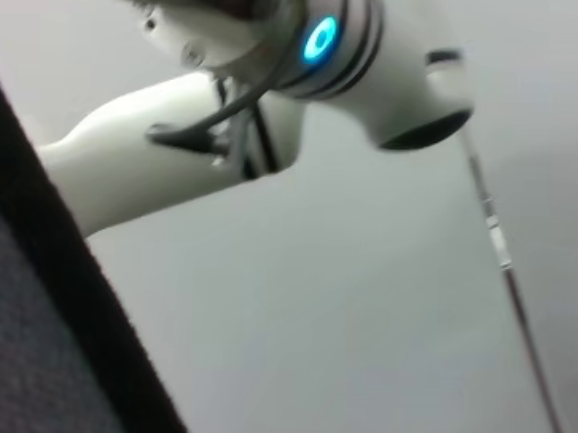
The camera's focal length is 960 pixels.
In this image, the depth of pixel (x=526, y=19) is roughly 69.1 centimeters.
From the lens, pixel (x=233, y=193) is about 73.6 centimeters away.
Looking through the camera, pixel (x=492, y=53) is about 69.6 centimeters away.
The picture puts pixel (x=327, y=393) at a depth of 75.1 centimeters.
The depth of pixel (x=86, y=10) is 73.7 centimeters.
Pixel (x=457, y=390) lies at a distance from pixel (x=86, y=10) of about 40.0 centimeters.
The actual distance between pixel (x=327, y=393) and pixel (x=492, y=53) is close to 28.9 centimeters.
